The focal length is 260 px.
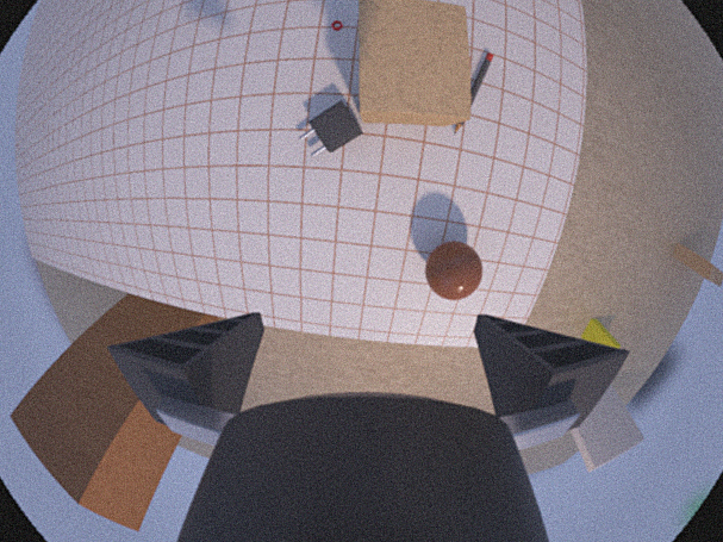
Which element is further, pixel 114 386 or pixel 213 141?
pixel 114 386

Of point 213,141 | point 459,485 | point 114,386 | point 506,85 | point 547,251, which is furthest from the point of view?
point 114,386

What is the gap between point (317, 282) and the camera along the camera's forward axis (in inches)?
11.09

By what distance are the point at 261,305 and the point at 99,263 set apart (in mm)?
345

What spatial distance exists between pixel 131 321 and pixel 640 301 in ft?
12.678

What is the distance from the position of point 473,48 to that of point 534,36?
0.270ft

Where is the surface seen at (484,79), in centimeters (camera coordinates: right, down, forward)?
(11.6, -17.9, 17.7)

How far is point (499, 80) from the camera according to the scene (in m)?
0.176

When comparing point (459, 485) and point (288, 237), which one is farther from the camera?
point (288, 237)

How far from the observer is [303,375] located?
1685 millimetres

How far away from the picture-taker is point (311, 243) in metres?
0.261

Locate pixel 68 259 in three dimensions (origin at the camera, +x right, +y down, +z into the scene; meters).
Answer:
(-0.622, -0.020, 0.293)

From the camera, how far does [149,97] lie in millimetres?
183

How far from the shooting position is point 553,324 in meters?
1.421

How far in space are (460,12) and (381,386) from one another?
73.83 inches

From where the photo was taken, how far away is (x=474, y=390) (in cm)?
171.2

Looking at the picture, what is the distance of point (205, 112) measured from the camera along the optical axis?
199 millimetres

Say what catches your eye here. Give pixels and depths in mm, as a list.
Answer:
- ball [454, 271]: 210 mm
- pen [478, 83]: 175 mm
- plug [334, 128]: 191 mm
- box [413, 62]: 125 mm
